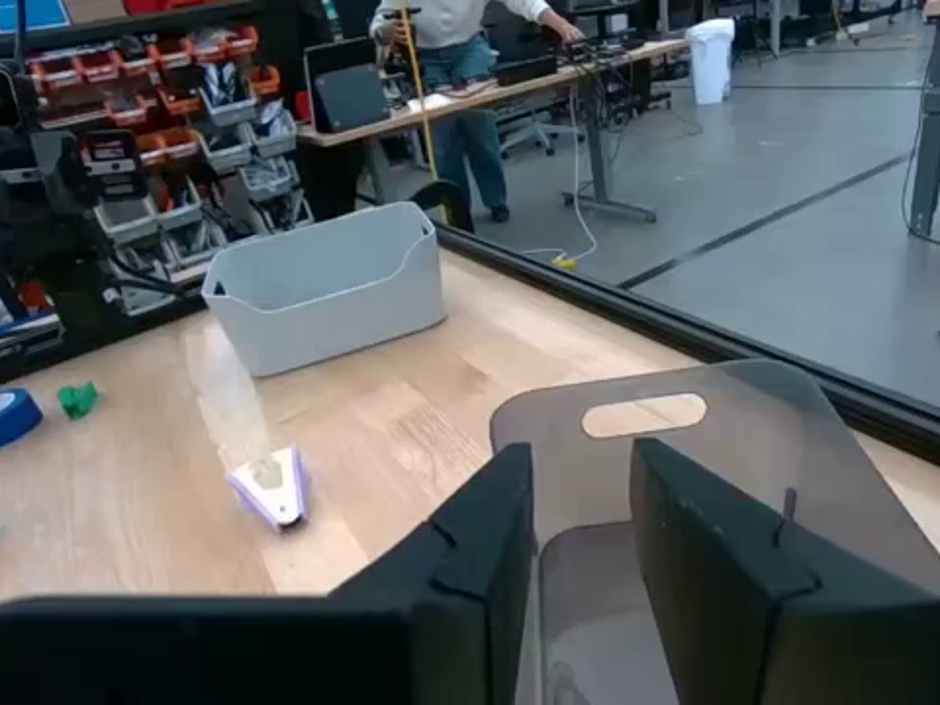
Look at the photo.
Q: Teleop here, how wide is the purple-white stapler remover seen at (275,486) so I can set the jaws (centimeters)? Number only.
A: 3
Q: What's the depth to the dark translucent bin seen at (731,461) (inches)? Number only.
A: 10
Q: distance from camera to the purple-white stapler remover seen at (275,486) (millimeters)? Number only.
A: 378
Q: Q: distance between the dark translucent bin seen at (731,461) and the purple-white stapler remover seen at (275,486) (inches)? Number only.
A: 10
